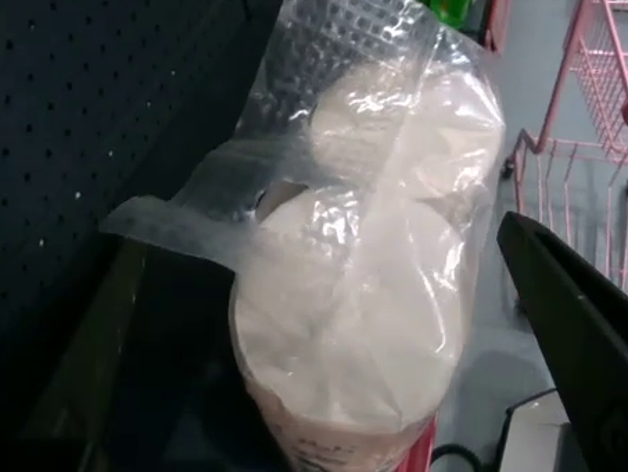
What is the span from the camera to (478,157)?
6.82 inches

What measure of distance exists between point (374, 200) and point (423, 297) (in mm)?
34

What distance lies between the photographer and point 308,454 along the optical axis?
0.484 feet

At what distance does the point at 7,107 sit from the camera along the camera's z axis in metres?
0.313

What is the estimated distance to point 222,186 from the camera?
15.1 centimetres

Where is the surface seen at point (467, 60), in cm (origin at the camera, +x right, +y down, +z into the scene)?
(6.1, -6.9, 18.5)

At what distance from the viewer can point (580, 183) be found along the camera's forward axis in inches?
56.63

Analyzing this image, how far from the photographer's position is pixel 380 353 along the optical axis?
12.5 cm

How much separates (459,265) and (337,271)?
1.69 inches

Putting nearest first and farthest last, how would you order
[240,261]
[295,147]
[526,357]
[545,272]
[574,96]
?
[545,272]
[240,261]
[295,147]
[526,357]
[574,96]

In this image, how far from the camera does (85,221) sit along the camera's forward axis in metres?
0.395

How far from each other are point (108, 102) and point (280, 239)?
1.108 feet

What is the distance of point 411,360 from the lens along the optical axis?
127 mm

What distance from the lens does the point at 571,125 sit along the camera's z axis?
1615mm

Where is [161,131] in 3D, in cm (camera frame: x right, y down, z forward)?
(-16.2, -11.0, 47.6)

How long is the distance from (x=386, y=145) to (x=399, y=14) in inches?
2.13

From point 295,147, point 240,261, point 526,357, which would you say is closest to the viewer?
point 240,261

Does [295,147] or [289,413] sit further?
[295,147]

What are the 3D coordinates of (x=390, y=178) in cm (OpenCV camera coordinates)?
(2.5, -1.9, 15.6)

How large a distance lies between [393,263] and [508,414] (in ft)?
3.685

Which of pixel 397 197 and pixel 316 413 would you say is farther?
pixel 397 197

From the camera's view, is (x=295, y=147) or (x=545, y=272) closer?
(x=545, y=272)

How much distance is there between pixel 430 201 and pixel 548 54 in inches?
84.11
